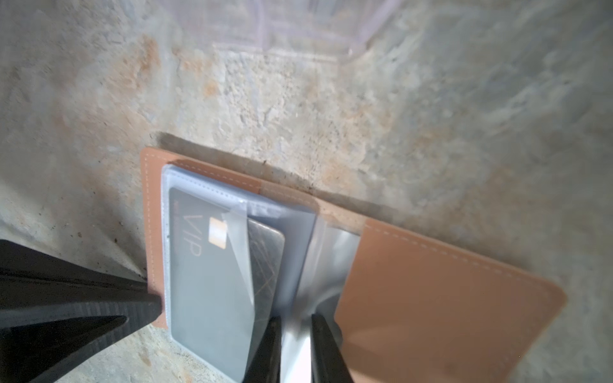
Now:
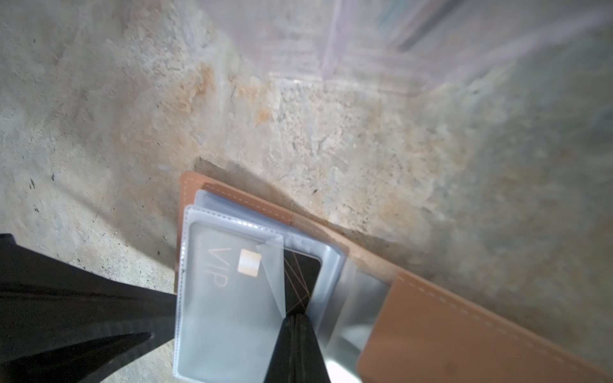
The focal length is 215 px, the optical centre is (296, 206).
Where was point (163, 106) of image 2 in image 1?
[107, 83]
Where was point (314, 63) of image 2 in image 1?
[252, 31]
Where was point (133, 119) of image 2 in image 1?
[75, 98]
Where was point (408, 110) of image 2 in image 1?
[340, 78]
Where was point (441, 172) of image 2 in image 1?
[371, 136]
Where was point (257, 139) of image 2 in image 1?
[206, 114]
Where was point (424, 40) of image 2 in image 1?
[349, 11]
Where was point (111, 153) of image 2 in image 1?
[53, 137]
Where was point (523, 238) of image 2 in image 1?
[439, 189]
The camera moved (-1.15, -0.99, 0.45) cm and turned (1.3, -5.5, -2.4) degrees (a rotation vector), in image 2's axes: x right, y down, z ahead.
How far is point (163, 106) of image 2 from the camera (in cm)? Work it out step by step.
In image 1: (107, 83)
Lens distortion: small, but non-square pixels can throw off triangulation
Depth by eye ≈ 11.1 cm
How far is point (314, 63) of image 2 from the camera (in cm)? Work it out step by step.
In image 1: (252, 31)
Lens distortion: small, but non-square pixels can throw off triangulation
Depth by eye ≈ 7.6 cm
